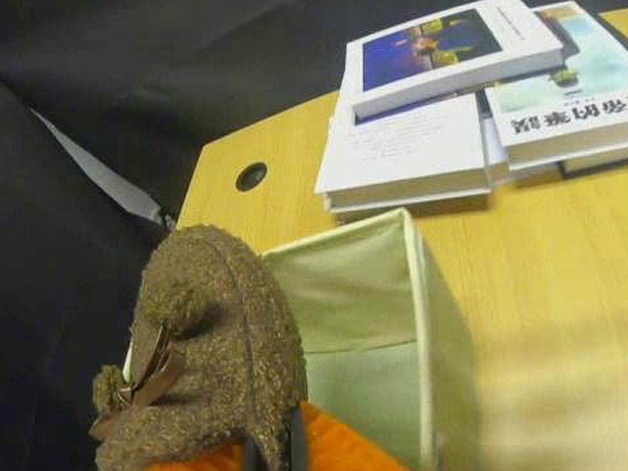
Please report how much more distance separates the camera from the surface at (223, 87) than from the surface at (603, 135). In cm, please. Round it. Answer in JSON. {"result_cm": 44}
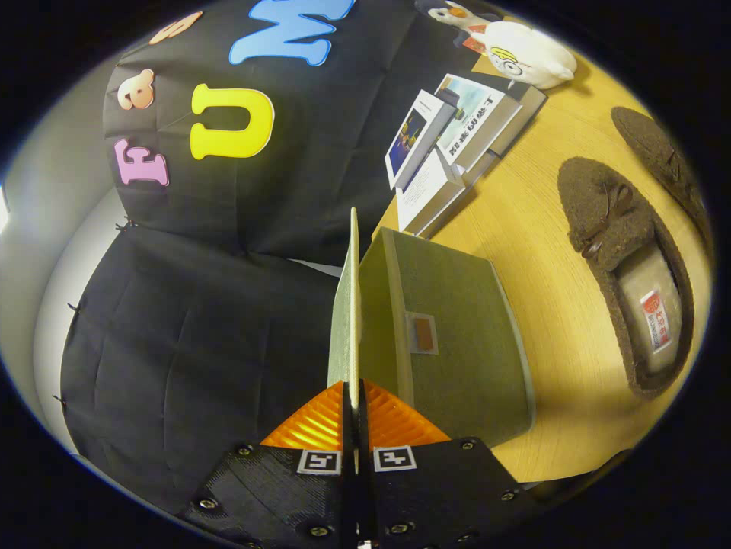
Please report how much more distance separates the camera from the surface at (160, 246) than from the surface at (402, 457). In cm, please. Round it. Answer in JSON. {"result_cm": 81}
